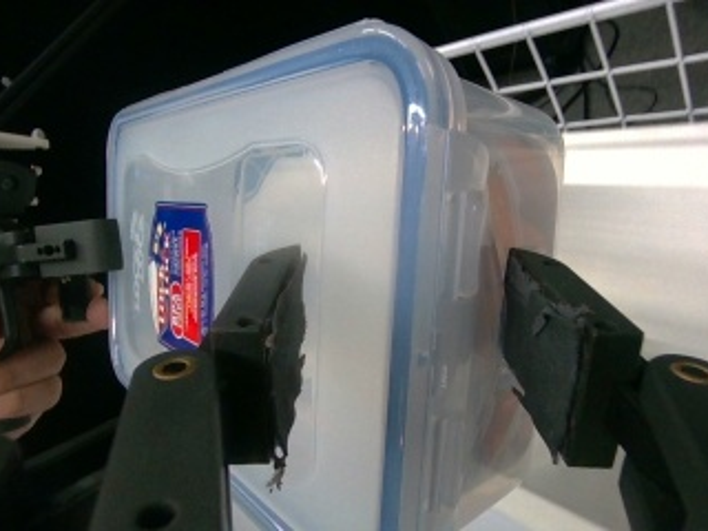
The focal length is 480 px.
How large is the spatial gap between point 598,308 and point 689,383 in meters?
0.016

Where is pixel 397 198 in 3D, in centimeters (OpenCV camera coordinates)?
(0.8, -1.2, 8.5)

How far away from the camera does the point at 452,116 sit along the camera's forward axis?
0.264 feet

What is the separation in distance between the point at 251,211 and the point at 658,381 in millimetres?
109

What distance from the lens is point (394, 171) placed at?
0.277 ft

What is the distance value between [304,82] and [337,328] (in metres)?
0.053

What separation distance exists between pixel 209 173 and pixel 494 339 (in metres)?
0.113

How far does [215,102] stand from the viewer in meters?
0.157

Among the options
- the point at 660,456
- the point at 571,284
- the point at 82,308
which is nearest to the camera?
the point at 660,456

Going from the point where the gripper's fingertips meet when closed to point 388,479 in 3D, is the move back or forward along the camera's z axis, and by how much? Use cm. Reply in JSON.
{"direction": "back", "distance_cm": 2.1}

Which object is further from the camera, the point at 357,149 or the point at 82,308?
the point at 82,308

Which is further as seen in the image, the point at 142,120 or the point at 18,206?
the point at 18,206

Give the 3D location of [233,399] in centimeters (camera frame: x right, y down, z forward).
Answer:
(-1.8, 2.0, 7.3)

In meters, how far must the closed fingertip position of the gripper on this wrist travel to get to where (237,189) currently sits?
0.065

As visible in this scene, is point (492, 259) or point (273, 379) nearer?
point (273, 379)

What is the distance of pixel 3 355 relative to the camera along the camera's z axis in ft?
0.831

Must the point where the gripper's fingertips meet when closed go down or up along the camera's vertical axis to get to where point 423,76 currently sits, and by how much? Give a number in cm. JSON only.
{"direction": "up", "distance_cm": 3.8}

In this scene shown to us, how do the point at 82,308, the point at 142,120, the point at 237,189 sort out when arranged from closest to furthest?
the point at 237,189 → the point at 142,120 → the point at 82,308

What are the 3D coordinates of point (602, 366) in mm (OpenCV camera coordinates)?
(37, 15, 71)

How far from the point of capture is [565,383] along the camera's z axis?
75mm

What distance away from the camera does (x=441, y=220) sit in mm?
83

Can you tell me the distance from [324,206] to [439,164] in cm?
2.9

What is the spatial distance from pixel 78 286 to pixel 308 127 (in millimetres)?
224

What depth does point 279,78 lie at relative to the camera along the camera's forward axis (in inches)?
4.42

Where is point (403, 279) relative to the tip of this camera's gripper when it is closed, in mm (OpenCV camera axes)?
(0, -4, -27)

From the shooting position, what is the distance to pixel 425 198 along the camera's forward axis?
3.20 inches

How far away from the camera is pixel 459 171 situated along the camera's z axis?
8.3 centimetres
